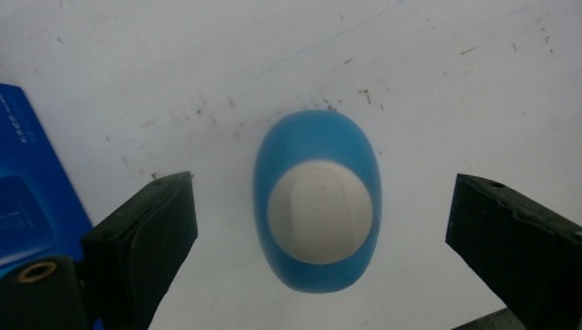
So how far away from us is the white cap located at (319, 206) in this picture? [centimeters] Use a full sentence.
From where the picture was taken, the white cap located at (319, 206) is about 8.6 centimeters away.
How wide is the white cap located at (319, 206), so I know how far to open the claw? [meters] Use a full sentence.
The real width of the white cap located at (319, 206) is roughly 0.031 meters.
